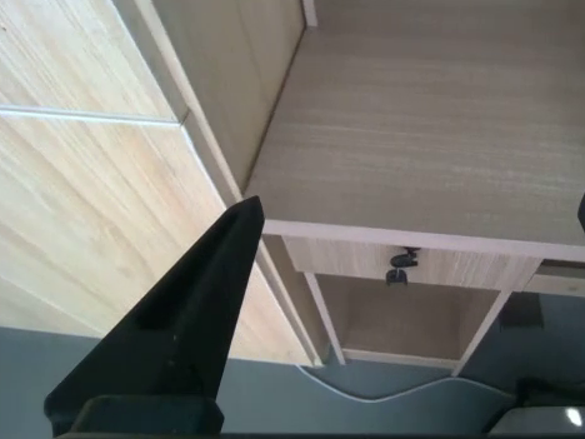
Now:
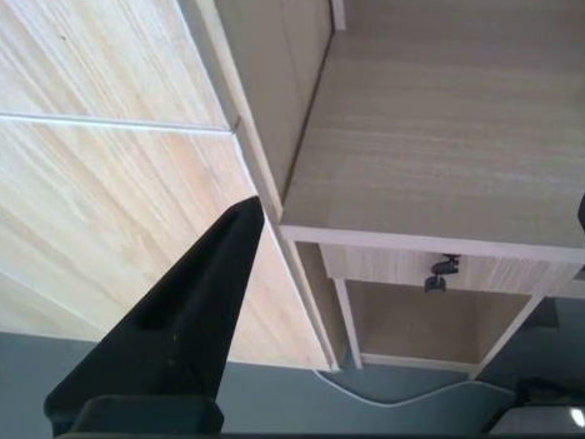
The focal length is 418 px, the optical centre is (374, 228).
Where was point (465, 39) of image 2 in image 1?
[436, 35]
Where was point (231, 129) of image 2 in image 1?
[179, 120]
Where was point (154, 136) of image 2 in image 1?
[106, 128]
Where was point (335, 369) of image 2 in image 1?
[318, 365]
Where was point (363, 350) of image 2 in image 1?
[344, 346]
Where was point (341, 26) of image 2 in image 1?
[313, 23]
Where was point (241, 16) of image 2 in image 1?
[186, 10]
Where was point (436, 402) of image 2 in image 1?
[418, 398]
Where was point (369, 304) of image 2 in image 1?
[350, 301]
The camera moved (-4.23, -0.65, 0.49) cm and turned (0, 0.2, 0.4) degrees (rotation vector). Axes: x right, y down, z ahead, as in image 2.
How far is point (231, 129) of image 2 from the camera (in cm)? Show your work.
Match in image 1: (179, 120)
Lens distortion: small
With the camera's turn undone = (179, 120) rotated by (0, -0.2, -0.4) degrees = (176, 121)
Parallax in x = 176 - 231 = -55 px
Pixels from centre = 176 - 374 = -198 px
Depth = (focal length * move right - pixels from centre * move ahead) / parallax = (418 * (-4.23) - (-198) * 0.49) / (-55) = (-1768.14 - (-97.02)) / (-55) = -1671.12 / (-55) = 30.4 cm
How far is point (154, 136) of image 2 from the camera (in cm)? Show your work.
Match in image 1: (106, 128)
Lens distortion: small
With the camera's turn undone = (106, 128) rotated by (0, -0.2, -0.4) degrees = (103, 130)
Parallax in x = 103 - 154 = -51 px
Pixels from centre = 103 - 374 = -271 px
Depth = (focal length * move right - pixels from centre * move ahead) / parallax = (418 * (-4.23) - (-271) * 0.49) / (-51) = (-1768.14 - (-132.79)) / (-51) = -1635.35 / (-51) = 32.1 cm
